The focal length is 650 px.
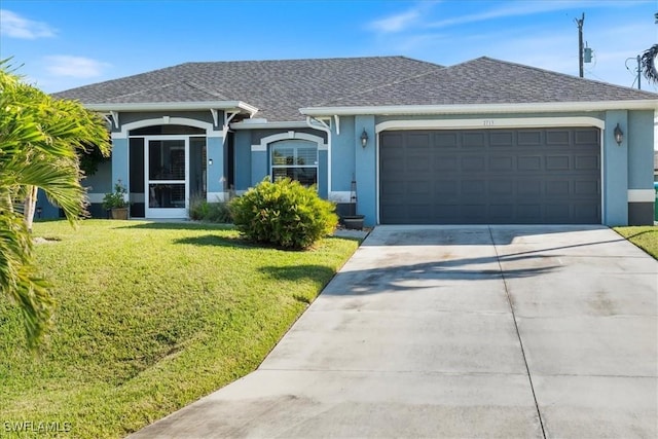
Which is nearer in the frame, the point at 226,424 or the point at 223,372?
the point at 226,424

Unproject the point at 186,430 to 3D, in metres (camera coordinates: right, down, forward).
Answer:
(-1.07, 1.59, 4.88)

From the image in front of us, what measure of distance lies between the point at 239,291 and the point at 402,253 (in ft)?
14.9

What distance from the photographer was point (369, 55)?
24078 millimetres

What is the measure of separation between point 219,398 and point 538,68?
14860 millimetres

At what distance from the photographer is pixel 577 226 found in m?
15.4

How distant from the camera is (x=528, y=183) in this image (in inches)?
631

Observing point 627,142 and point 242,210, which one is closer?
point 242,210

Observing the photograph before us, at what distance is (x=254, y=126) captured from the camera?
1875cm

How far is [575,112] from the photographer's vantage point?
608 inches

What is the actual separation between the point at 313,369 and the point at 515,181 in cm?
1126

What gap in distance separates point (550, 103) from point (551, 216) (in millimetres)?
2798

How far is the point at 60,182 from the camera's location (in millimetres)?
4809

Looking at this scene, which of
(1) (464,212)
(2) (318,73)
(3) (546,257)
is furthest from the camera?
(2) (318,73)

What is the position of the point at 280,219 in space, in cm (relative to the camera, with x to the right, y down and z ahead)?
(-86, 0, 1145)

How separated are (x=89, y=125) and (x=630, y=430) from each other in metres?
5.37

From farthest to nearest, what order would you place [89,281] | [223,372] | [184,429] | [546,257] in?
[546,257] → [89,281] → [223,372] → [184,429]

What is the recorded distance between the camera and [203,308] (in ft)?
25.6

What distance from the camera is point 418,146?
1630 centimetres

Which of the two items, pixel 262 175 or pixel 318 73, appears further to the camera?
pixel 318 73

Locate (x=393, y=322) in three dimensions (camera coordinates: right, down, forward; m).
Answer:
(0.75, 1.20, 7.58)

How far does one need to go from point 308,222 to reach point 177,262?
2896mm

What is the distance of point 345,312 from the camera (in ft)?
26.6
